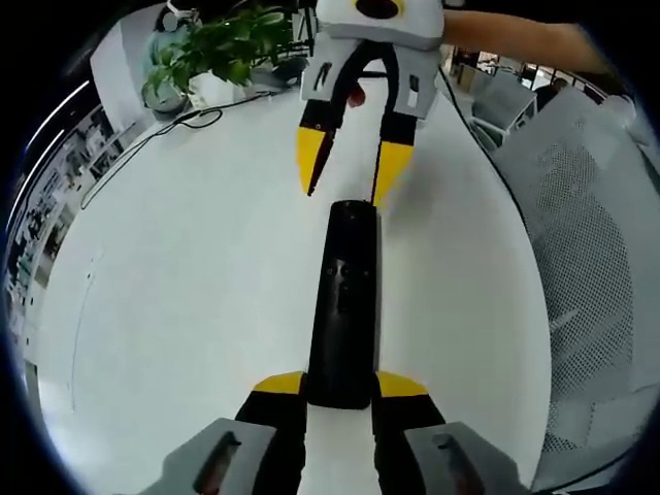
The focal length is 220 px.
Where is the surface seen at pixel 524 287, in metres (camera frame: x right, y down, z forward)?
(0.166, 0.021, 0.145)

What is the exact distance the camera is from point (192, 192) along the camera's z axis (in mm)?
218

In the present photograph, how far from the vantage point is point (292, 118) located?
0.299m

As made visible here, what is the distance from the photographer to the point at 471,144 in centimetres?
25.7

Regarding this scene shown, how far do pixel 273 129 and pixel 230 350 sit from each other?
1.018 feet

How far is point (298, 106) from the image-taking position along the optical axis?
12.92 inches

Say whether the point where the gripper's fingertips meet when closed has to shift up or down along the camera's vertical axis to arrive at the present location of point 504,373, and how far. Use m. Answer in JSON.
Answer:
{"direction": "down", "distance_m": 0.032}

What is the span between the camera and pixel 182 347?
5.11 inches

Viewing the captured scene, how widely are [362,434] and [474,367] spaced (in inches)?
3.47

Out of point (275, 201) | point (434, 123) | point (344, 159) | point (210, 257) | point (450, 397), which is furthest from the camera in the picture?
point (434, 123)

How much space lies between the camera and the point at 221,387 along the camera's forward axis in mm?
118

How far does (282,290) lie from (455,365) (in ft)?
0.439

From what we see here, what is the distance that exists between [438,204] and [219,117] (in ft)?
1.590

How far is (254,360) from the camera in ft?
0.422

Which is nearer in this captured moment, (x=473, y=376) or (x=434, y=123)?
(x=473, y=376)

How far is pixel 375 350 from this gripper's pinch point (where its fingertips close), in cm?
2.7

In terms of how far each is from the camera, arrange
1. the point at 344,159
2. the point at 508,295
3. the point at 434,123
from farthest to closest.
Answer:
the point at 434,123
the point at 344,159
the point at 508,295

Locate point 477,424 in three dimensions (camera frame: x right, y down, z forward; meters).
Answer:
(0.095, 0.112, 0.098)

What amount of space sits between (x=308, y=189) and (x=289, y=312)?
0.285ft

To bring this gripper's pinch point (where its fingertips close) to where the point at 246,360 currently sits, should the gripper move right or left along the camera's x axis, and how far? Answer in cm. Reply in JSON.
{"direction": "left", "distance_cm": 6.1}

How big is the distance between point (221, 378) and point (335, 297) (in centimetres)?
10.1

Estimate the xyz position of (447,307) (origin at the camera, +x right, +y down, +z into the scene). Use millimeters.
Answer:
(77, 32, 142)

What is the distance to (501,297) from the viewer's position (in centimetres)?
14.3

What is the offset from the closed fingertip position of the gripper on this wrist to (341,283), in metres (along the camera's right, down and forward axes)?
(0.003, -0.038, 0.013)

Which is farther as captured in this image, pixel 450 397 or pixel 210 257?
pixel 210 257

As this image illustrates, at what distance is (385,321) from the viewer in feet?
0.461

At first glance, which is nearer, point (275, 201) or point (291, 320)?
point (291, 320)
